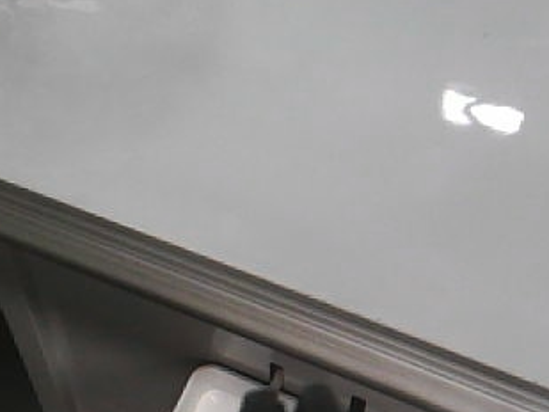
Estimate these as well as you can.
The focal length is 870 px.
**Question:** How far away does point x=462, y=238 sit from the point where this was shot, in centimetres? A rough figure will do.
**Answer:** about 25 cm

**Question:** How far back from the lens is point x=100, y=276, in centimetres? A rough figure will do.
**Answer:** about 29 cm

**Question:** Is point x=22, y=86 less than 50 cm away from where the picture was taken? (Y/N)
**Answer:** Y

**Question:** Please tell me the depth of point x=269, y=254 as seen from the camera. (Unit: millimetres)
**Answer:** about 273 mm

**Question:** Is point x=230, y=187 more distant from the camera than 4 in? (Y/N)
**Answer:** Y

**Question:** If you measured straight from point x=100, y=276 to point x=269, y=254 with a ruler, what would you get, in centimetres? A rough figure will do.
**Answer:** about 6 cm

